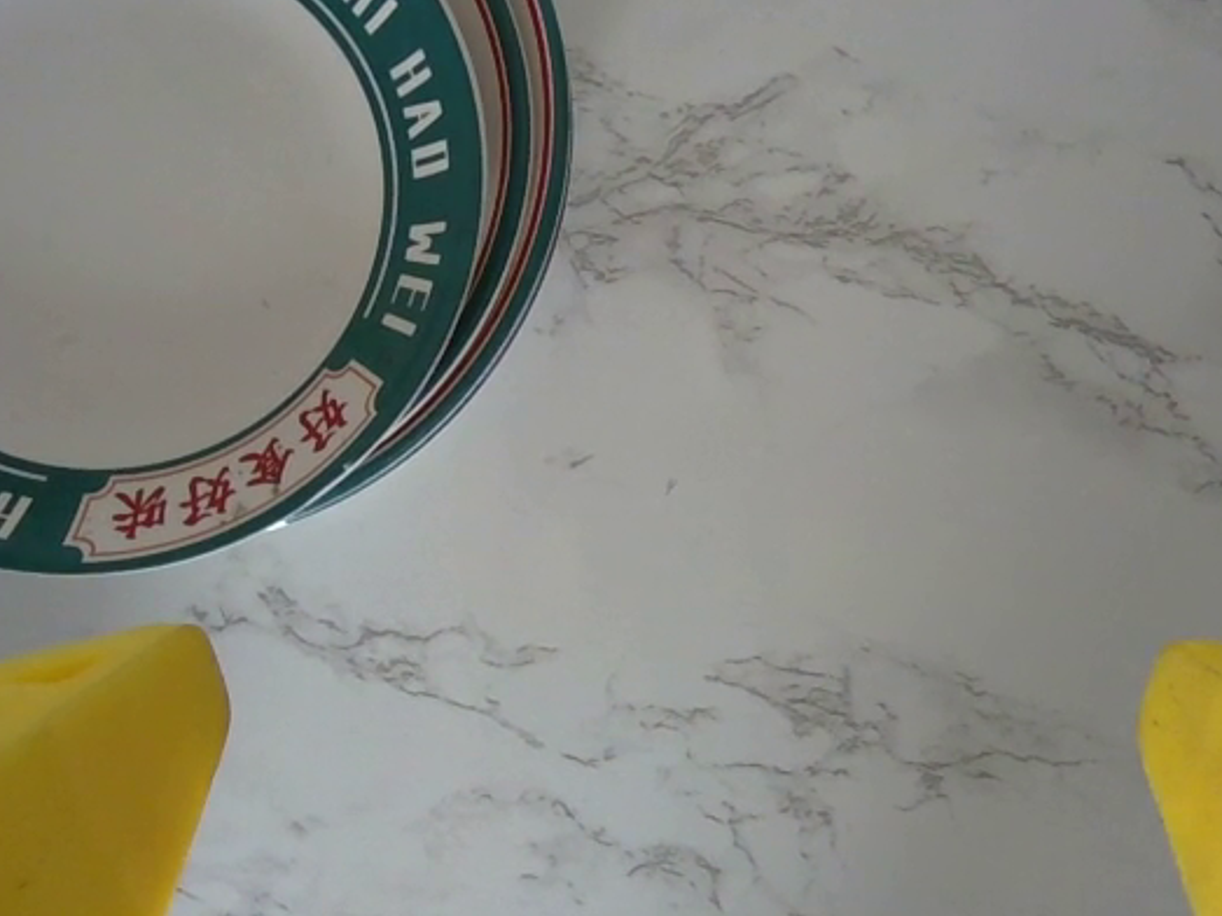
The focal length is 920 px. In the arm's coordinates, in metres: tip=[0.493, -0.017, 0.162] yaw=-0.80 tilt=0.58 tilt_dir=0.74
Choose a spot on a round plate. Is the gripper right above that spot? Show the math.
Round plate: pixel (206, 157)
Spot straight below the gripper: (675, 547)
Gap right in the image: about -0.115 m
Gap up in the image: about 0.095 m
Image right, in the arm's axes = (cos(yaw), sin(yaw)) = (cos(-0.80), sin(-0.80)) = (0.697, -0.717)
Image up, in the arm's axes = (-sin(yaw), cos(yaw)) = (0.717, 0.697)
Move = gap right * image right + gap up * image up = -0.115 * (0.697, -0.717) + 0.095 * (0.717, 0.697) = (-0.012, 0.149) m
Goal = tip + move = (0.493, -0.017) + (-0.012, 0.149) = (0.481, 0.132) m
Distance to move = sqrt((-0.012)^2 + 0.149^2) = 0.149 m
Lined up (within 0.02 m)? 0.149 >= 0.02, so no
